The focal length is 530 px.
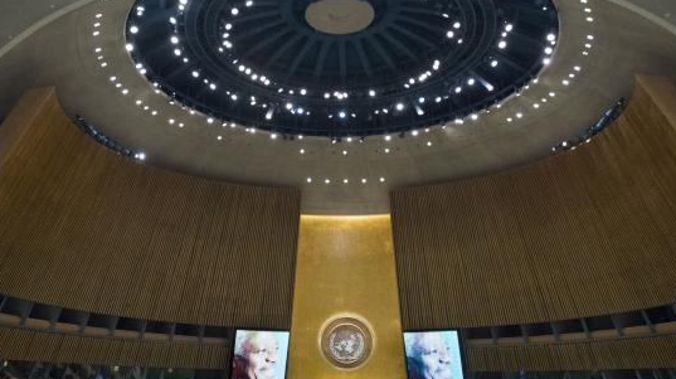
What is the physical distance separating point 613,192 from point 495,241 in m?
5.37

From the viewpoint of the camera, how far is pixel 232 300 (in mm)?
22939

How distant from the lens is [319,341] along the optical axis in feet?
89.8

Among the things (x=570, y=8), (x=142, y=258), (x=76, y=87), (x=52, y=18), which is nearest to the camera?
(x=52, y=18)

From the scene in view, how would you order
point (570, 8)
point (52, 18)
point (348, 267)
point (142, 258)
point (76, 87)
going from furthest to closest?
point (348, 267) > point (142, 258) > point (76, 87) > point (570, 8) > point (52, 18)

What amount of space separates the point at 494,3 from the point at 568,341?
12.7 meters

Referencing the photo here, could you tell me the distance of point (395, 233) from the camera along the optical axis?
79.6 feet

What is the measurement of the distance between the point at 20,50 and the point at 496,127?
16.1 m

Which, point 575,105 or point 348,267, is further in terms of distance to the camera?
point 348,267

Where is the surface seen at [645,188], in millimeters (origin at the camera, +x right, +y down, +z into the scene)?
(9493, -35, 16750)

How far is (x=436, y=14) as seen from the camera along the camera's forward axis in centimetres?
1707

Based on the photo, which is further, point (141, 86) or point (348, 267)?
point (348, 267)

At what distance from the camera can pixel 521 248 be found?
2146cm

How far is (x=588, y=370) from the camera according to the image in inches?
788

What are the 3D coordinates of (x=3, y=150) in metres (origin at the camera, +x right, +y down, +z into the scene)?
(-9.65, -1.12, 14.86)

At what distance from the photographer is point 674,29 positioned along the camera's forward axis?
1181 centimetres

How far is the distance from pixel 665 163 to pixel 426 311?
11.2 metres

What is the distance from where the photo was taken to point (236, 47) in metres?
18.4

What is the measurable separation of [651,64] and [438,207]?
10.1 m

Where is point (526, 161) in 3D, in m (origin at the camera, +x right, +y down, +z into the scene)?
(7.96, -1.17, 22.71)

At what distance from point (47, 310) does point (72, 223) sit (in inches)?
134

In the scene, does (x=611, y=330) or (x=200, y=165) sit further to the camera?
(x=200, y=165)

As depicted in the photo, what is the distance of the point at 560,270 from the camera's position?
801 inches
